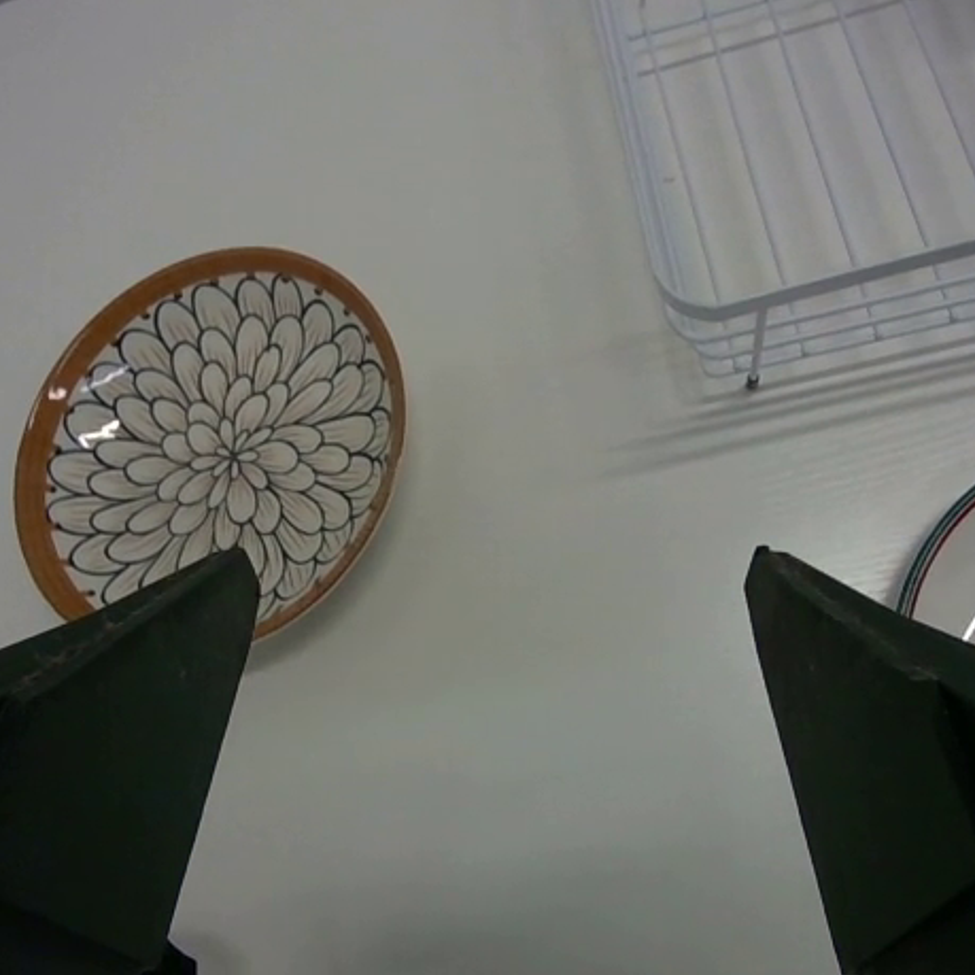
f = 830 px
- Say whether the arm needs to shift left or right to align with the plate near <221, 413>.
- The plate near <221, 413>? left.
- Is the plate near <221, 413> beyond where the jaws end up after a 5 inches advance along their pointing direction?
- yes
